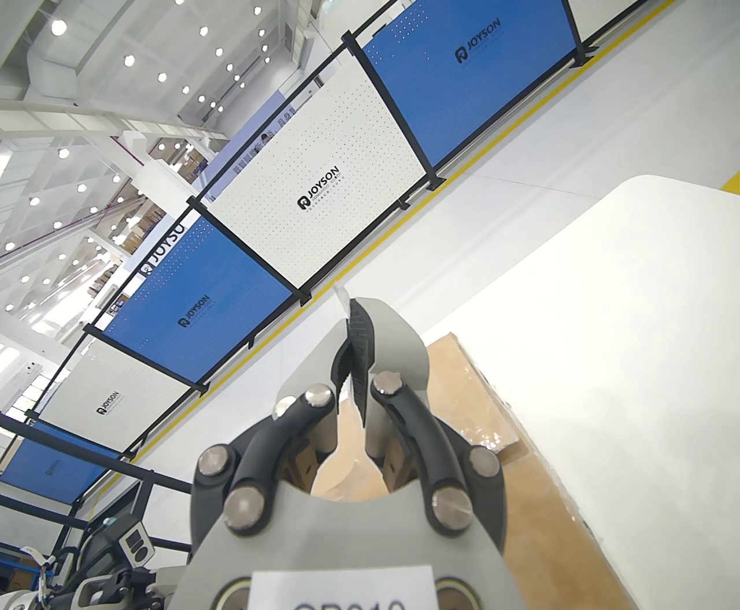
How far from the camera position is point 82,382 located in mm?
2404

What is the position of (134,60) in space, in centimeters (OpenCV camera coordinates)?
(-363.4, -386.3, 410.5)

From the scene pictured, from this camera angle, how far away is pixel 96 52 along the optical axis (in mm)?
3479

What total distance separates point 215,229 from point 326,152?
977 millimetres

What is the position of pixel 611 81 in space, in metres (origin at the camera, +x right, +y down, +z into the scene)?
(1.634, -1.438, 1.641)

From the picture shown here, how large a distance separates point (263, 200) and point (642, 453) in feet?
7.175

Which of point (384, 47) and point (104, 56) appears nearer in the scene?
point (384, 47)

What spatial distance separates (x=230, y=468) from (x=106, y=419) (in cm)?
376.8

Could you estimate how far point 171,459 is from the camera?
7.919 feet

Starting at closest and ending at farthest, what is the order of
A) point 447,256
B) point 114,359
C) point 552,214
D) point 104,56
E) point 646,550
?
point 646,550
point 552,214
point 447,256
point 114,359
point 104,56

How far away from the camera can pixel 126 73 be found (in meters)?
4.191

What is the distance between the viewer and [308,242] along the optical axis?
7.391ft

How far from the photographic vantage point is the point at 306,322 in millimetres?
2336

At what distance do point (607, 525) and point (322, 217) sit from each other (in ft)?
7.168

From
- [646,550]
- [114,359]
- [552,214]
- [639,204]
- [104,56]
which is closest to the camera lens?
[646,550]

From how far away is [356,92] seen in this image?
1.822 meters

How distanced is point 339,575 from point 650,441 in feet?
1.142

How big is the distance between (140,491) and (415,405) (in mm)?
862

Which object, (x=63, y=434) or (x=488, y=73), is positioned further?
(x=63, y=434)

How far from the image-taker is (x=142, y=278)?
2.114 m

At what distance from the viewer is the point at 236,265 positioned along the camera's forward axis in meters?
2.230

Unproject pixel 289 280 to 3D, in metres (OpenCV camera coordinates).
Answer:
(-0.621, -0.165, 2.391)

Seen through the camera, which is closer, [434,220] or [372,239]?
[434,220]
